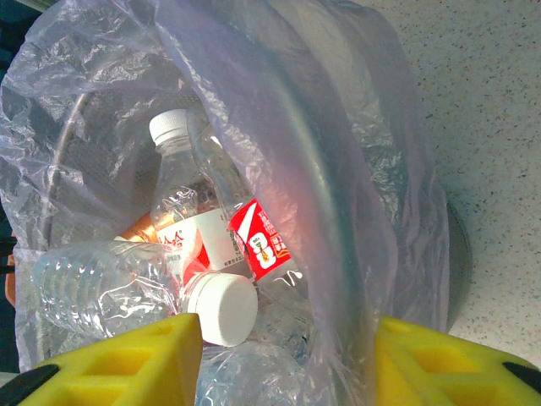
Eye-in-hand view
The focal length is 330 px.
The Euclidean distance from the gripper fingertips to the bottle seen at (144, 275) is 4.5 in.
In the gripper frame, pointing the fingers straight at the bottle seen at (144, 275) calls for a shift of 2.8 in to the left and 1.6 in down.
